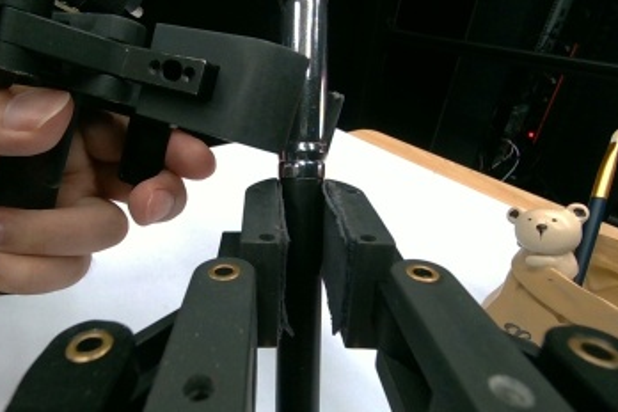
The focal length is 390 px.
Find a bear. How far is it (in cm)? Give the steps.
Position in the image: (546, 228)
Edge pixels: (537, 266), (549, 208)
Size in pixels = √((549 − 537)² + (266 − 208)²) = 59 px
Physical size ≈ 3.0 cm
Depth = focal length × physical size / size in pixels = 390 × 3.0 / 59 = 19.8 cm
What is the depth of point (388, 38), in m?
1.395
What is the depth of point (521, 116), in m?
1.714
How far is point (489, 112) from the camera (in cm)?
142.4
